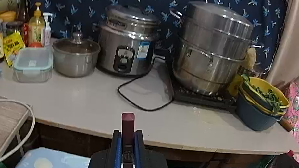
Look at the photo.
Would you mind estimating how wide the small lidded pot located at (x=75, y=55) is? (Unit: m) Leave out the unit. 0.170
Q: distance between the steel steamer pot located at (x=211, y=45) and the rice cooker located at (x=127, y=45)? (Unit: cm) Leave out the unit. 30.2
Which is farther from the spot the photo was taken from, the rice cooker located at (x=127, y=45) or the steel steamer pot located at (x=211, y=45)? rice cooker
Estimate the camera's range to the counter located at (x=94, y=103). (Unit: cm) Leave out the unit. 63.0
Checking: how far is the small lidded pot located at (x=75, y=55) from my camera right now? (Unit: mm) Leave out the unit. 691
